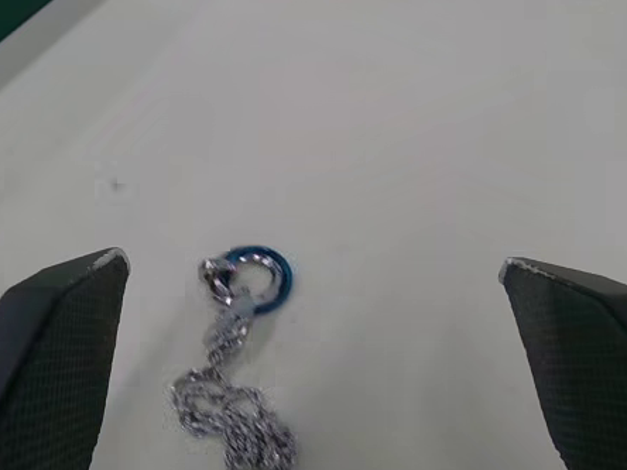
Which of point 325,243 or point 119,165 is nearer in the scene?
point 325,243

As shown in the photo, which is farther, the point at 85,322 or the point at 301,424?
the point at 301,424

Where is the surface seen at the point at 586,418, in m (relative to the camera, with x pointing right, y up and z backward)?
(0.038, -0.025, -0.079)

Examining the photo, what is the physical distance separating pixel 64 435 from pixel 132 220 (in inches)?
4.24

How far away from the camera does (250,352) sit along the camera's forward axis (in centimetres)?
14.2

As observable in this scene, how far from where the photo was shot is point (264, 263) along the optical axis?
0.16 metres

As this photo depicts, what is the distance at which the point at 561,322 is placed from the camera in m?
0.09

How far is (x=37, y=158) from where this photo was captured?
0.19 m

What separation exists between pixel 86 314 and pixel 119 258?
19 mm

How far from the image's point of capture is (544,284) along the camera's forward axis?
9.1cm

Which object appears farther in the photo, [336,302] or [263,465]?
[336,302]

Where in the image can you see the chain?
(256, 439)

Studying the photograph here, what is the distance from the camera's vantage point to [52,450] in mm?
66

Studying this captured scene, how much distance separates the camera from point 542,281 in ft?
0.30

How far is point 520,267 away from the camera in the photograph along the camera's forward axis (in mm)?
100

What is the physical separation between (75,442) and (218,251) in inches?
3.59

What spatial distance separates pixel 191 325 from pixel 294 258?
34mm

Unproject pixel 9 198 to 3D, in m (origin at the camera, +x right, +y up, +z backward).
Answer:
(-0.103, 0.012, -0.179)
